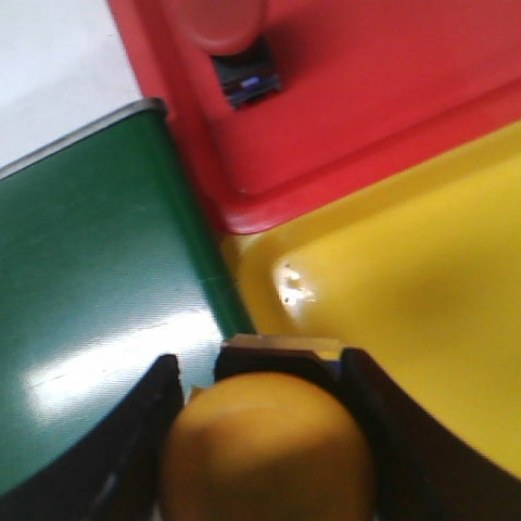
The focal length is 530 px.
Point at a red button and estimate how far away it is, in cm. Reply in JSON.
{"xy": [224, 23], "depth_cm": 22.2}
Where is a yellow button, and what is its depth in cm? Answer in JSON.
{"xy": [268, 450], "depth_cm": 8.3}
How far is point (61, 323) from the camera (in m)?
0.230
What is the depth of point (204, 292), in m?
0.223
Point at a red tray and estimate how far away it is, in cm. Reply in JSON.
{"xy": [403, 98], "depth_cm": 28.3}
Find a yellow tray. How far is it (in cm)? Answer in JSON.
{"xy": [457, 326], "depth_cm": 27.4}
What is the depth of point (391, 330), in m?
0.277
